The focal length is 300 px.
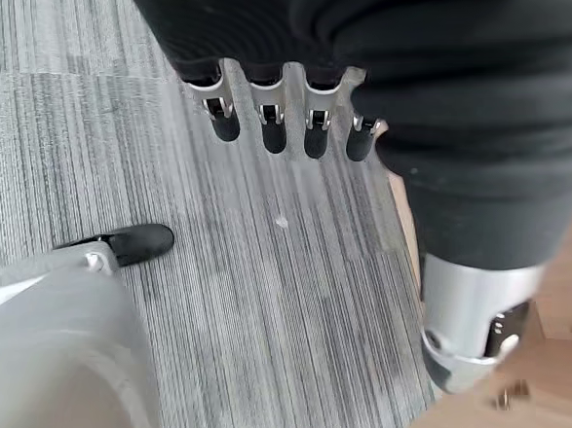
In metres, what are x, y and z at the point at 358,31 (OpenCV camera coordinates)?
(0.013, -0.032, 0.056)

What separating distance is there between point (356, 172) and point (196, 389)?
0.586 meters

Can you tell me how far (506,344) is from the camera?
0.074 metres

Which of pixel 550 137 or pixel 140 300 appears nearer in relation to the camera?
pixel 550 137

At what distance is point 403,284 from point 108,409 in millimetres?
698

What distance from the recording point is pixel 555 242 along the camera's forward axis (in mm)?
60

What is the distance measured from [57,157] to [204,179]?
0.245m

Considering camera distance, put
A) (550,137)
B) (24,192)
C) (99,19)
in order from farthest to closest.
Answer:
(99,19) > (24,192) > (550,137)

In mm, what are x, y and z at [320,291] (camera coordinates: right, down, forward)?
(75, 170, 663)

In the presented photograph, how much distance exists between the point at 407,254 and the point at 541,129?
78.8 centimetres

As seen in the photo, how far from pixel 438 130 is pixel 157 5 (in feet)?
0.209

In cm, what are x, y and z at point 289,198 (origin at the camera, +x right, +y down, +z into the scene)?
(0.9, -3.4, 68.6)

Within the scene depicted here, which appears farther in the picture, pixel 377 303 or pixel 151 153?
pixel 377 303

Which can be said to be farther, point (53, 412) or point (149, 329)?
point (149, 329)

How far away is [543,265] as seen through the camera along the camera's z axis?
0.063m

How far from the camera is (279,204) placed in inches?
26.51

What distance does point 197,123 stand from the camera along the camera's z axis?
649mm

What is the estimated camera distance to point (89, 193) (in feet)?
1.806

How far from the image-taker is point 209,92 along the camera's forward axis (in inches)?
5.14

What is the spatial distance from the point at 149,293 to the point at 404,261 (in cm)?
58.9

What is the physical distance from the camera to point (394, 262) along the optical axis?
0.756 meters

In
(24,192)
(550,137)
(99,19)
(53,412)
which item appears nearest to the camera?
(550,137)

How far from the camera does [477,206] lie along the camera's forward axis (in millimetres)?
58
